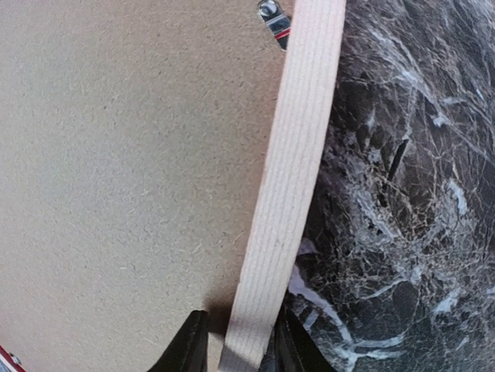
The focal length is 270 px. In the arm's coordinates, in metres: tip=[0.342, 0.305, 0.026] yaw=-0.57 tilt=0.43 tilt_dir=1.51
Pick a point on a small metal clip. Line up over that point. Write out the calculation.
Small metal clip: at (271, 12)
Going straight down, the gripper lands at: (241, 321)
Gap right in the picture ~ 0.013 m
Gap up in the picture ~ 0.114 m
Picture right, in the arm's axes = (cos(yaw), sin(yaw)) = (cos(-0.57), sin(-0.57)) = (0.842, -0.540)
Picture up, in the arm's axes = (-sin(yaw), cos(yaw)) = (0.540, 0.842)
Move = gap right * picture right + gap up * picture up = 0.013 * (0.842, -0.540) + 0.114 * (0.540, 0.842) = (0.073, 0.089) m
Goal = tip + move = (0.342, 0.305) + (0.073, 0.089) = (0.415, 0.394) m
Distance to move = sqrt(0.073**2 + 0.089**2) = 0.115 m
Already lined up (within 0.02 m)? 0.115 >= 0.02, so no
